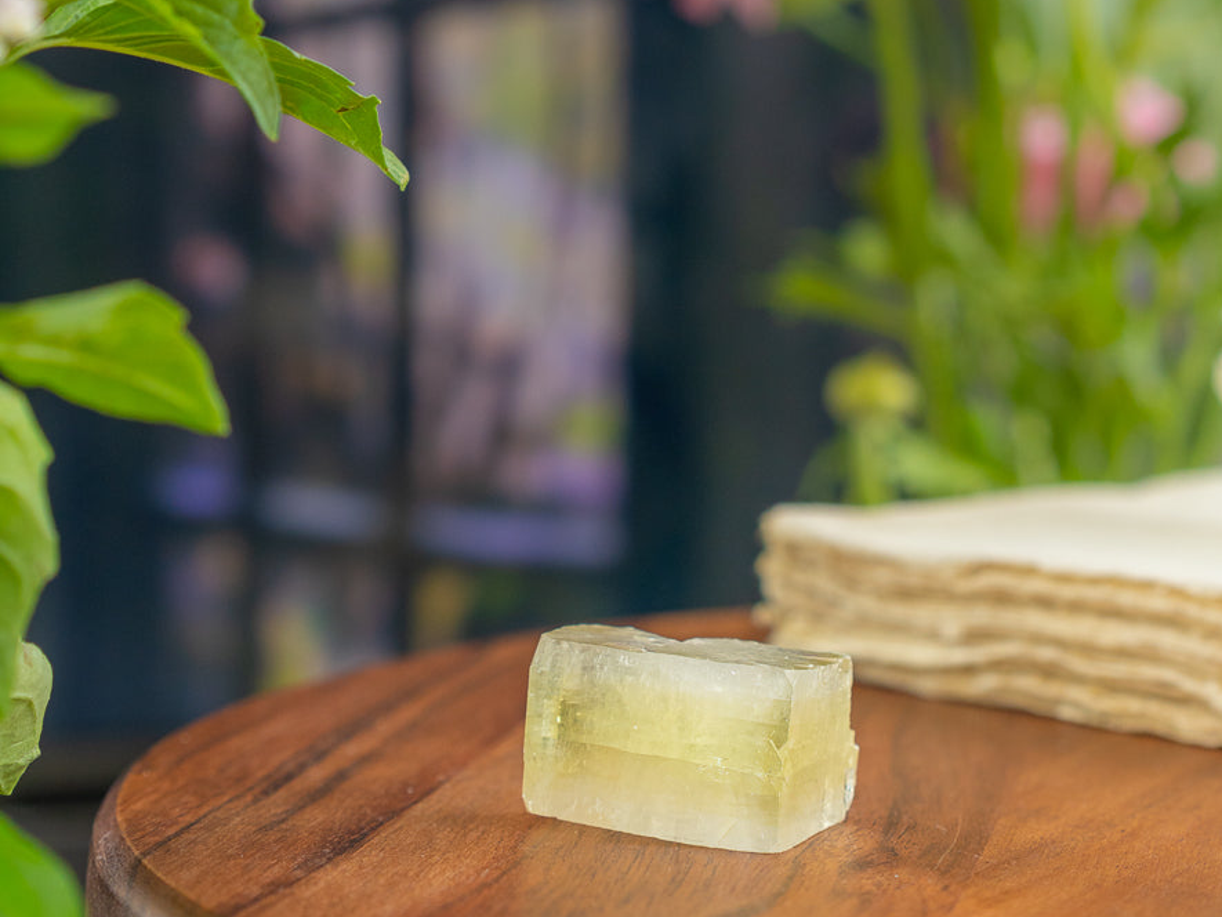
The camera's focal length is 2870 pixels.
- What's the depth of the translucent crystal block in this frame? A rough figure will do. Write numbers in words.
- Twenty-seven centimetres.
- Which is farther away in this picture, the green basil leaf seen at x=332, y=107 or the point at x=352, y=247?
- The point at x=352, y=247.
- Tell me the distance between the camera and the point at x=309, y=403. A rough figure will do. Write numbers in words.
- Sixty-five centimetres.
